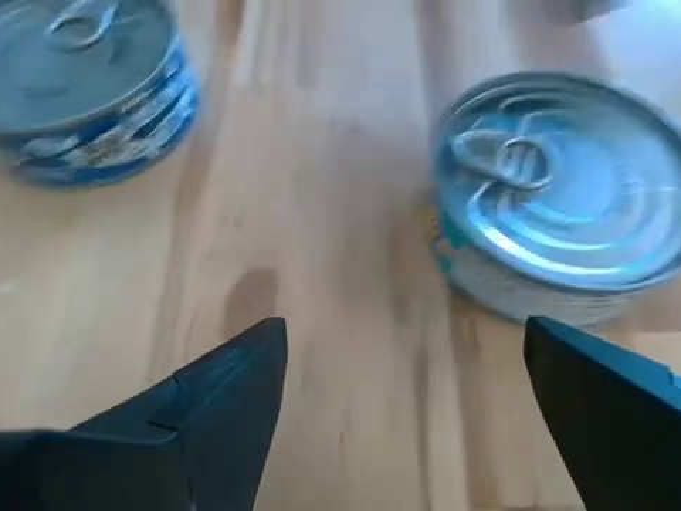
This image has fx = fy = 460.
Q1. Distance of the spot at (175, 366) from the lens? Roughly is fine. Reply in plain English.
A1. The spot at (175, 366) lies at roughly 14 cm from the camera.

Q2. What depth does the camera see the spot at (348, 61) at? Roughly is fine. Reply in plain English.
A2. Measured from the camera, the spot at (348, 61) is 21 cm away.

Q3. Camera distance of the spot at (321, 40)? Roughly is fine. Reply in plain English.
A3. The spot at (321, 40) has a depth from the camera of 22 cm.

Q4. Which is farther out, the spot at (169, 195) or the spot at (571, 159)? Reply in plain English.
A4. In this photo, of the spot at (169, 195) and the spot at (571, 159), the more distant one is the spot at (169, 195).

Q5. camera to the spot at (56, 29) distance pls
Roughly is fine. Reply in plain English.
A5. Relative to the camera, the spot at (56, 29) sits at a depth of 18 cm.

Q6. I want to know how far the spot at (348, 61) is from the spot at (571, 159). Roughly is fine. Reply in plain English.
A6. The straight-line distance between the spot at (348, 61) and the spot at (571, 159) is 12 cm.

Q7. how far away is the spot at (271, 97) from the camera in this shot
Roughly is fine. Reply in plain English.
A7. The spot at (271, 97) sits 20 cm from the camera.

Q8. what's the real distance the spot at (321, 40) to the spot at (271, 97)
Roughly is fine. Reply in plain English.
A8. As the crow flies, the spot at (321, 40) to the spot at (271, 97) is 4 cm.

